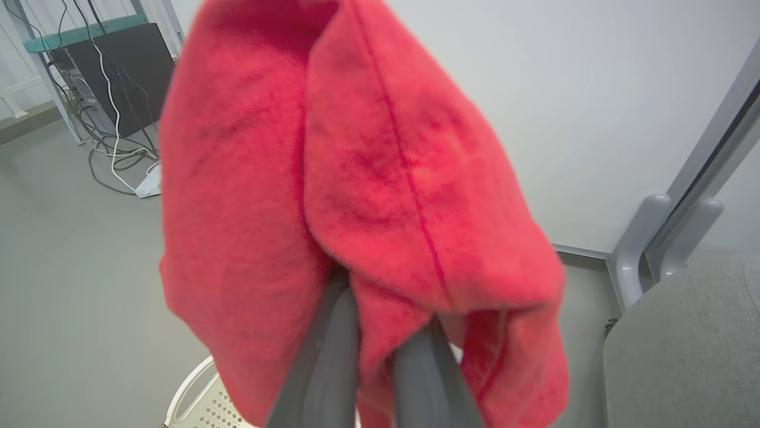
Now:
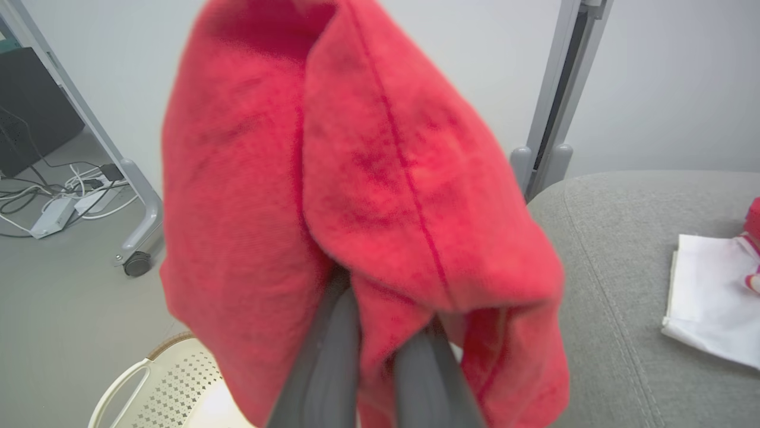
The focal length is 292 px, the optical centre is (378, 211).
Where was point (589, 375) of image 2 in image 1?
out of view
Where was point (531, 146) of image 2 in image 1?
[672, 194]
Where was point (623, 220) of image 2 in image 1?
out of view
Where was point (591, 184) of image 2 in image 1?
out of view
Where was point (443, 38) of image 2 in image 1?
[596, 57]
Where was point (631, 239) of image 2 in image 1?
out of view
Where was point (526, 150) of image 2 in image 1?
[665, 197]
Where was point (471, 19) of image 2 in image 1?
[637, 40]
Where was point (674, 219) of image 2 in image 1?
out of view
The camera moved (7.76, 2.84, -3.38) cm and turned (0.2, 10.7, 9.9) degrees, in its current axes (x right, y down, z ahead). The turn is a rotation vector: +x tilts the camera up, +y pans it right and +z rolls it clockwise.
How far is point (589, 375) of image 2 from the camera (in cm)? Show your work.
Same point in image 1: out of view, so can't triangulate
Depth ~ 21.5 cm
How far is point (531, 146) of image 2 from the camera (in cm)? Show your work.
Same point in image 1: (672, 194)
Lens distortion: too large to triangulate
Depth ~ 58.8 cm
